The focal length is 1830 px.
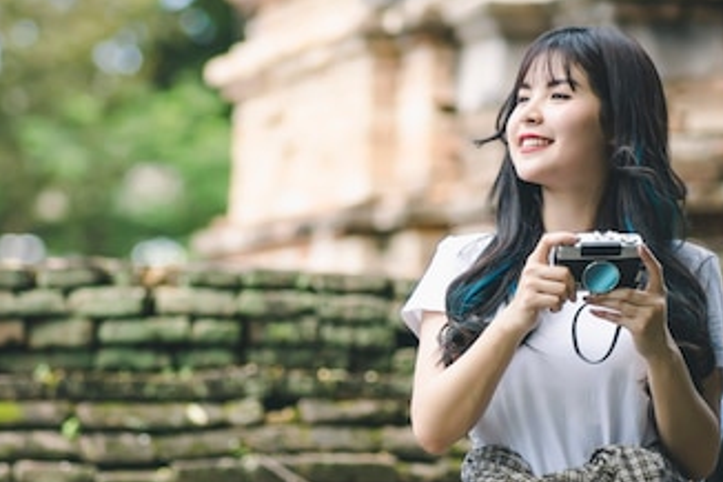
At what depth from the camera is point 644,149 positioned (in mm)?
3065

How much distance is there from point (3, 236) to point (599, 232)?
19.2 meters

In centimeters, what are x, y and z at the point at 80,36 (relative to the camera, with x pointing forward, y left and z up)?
(1845, 284, 207)

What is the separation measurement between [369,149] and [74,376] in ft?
14.5

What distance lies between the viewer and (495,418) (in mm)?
3007

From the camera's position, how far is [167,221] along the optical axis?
20.3m

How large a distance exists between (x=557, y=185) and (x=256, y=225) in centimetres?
832

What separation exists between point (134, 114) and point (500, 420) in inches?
662

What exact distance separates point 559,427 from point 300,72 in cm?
854

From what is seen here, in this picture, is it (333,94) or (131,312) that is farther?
(333,94)

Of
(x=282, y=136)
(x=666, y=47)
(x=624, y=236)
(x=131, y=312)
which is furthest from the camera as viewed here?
(x=282, y=136)

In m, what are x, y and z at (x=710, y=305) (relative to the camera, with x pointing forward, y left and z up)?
(3.06, -0.58, -0.11)

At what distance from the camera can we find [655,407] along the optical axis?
2.93m

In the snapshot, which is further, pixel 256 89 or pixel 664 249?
pixel 256 89

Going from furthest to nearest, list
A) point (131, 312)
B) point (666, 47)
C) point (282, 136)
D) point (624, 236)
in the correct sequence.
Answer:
point (282, 136), point (666, 47), point (131, 312), point (624, 236)

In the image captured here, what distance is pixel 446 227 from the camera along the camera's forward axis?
32.5 feet

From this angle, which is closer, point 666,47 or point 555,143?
point 555,143

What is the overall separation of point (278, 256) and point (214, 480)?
5.15 m

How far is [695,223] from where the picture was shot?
9.44m

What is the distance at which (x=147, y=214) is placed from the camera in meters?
20.2

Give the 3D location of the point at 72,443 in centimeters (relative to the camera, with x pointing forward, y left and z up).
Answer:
(616, 98, -69)

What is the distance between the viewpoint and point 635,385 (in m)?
2.96

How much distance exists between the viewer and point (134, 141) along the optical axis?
19051 mm
